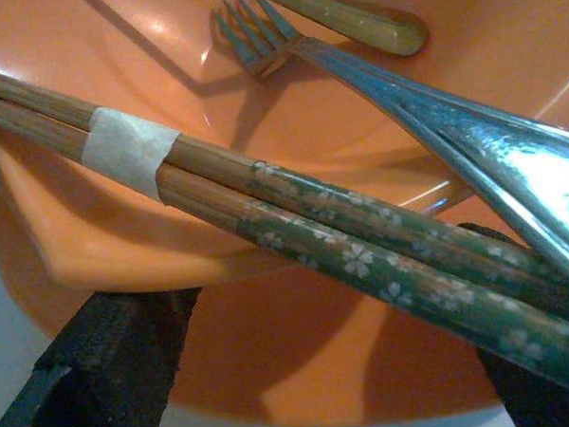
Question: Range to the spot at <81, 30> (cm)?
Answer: Around 12.0 cm

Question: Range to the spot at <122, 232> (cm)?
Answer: Around 7.2 cm

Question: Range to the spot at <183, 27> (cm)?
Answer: Around 14.3 cm

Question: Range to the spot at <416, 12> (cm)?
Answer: Around 10.8 cm

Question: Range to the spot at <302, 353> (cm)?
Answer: Around 9.7 cm

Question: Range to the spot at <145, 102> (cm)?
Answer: Around 12.8 cm

